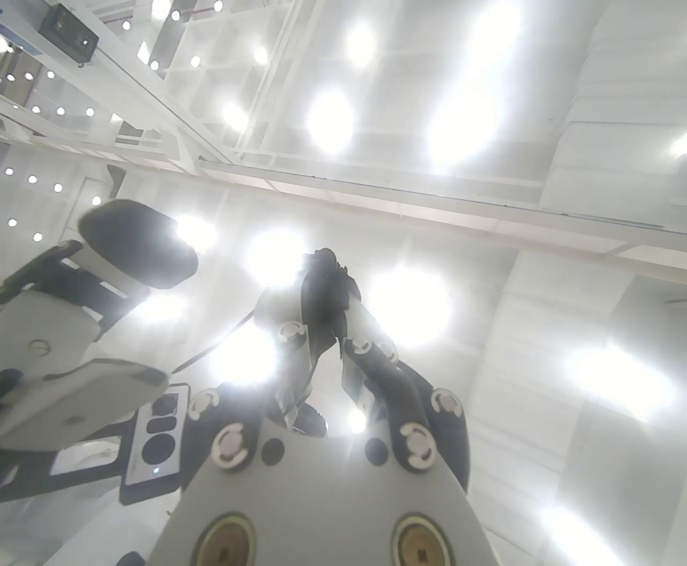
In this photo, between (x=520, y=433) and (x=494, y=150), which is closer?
(x=520, y=433)

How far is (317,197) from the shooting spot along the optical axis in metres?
6.68

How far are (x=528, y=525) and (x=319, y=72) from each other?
12.32 meters

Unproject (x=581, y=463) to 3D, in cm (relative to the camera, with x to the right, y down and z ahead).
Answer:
(483.8, 350.9, 460.8)

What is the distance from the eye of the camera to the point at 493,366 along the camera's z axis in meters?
5.32

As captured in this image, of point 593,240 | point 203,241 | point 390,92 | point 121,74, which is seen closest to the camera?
point 593,240

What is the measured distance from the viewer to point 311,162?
287.45 inches

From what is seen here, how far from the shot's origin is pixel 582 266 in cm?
525.7

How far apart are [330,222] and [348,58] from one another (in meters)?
5.00

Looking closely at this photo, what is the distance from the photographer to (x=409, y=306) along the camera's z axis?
6.03 m

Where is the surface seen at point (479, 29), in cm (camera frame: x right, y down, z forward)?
(395.9, -670.9, 637.3)

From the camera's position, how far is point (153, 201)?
30.067 ft

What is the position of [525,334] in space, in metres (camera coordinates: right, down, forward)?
(4.307, 1.165, 5.278)

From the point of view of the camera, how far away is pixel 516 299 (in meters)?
5.45

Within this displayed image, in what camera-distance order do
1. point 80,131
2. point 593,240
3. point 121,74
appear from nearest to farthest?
point 593,240 → point 121,74 → point 80,131

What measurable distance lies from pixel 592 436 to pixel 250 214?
9797 mm

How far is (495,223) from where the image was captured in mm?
5156

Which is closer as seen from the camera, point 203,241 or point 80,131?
point 203,241

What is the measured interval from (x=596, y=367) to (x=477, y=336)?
6.992ft

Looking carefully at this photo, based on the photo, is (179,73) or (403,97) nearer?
(403,97)

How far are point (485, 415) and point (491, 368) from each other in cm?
99.3

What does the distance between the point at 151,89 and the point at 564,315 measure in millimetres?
11124

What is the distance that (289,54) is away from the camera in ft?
25.27
